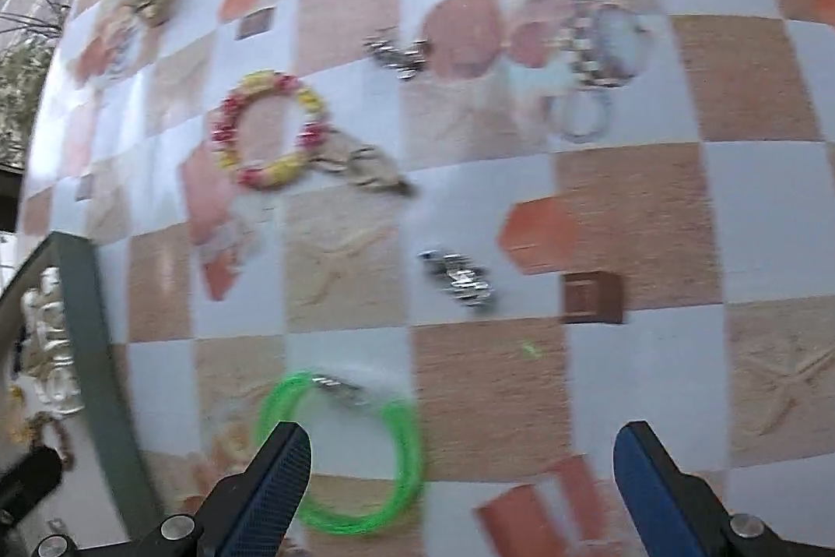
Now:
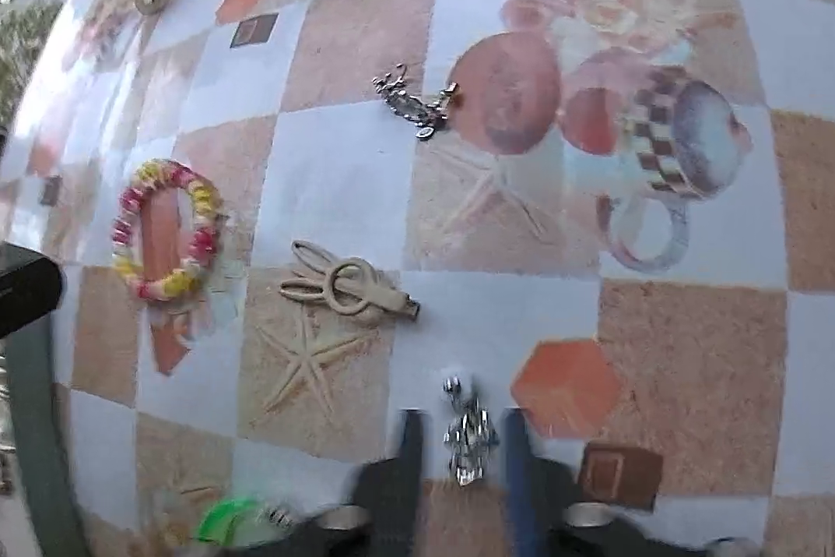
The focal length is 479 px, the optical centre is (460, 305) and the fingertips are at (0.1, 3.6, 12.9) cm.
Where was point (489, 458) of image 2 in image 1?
[487, 293]
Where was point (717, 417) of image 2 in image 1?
[662, 243]
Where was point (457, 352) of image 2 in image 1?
[452, 223]
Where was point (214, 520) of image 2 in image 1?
[272, 406]
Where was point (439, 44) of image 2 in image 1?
[408, 10]
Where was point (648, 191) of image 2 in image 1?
[578, 87]
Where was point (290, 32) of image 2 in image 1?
[287, 19]
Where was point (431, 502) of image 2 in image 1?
[447, 344]
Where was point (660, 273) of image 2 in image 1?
[595, 142]
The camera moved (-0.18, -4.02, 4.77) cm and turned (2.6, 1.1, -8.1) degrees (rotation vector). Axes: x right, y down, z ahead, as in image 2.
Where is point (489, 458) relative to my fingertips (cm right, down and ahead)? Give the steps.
Same point in image 1: (487, 293)
Lens distortion: small
Without the rotation = (487, 293) rotated by (-2.6, -1.1, 8.1) degrees = (478, 318)
Disparity in y = 318 - 458 = -140 px
Pixels from centre = 318 - 305 = 13 px
Depth = (focal length * move down - pixels from centre * move ahead) / disparity = (479 * (-4.02) - 13 * 4.77) / (-140) = (-1925.58 - 62.01) / (-140) = -1987.59 / (-140) = 14.2 cm
Right of the camera: about 0.9 cm
Down from the camera: about 4.7 cm
From the fingertips = (right, down, depth) - fingertips = (0.9, 4.7, 14.2) - (0.1, 3.6, 12.9) = (0.8, 1.1, 1.3) cm
Between the fingers? maybe
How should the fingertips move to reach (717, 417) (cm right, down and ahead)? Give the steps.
Same point in image 1: (662, 243)
Lens distortion: too large to triangulate
Depth: about 13.0 cm
Right of the camera: about 7.9 cm
Down from the camera: about 3.5 cm
From the fingertips = (right, down, depth) - fingertips = (7.9, 3.5, 13.0) - (0.1, 3.6, 12.9) = (7.8, -0.1, 0.1) cm
Between the fingers? no
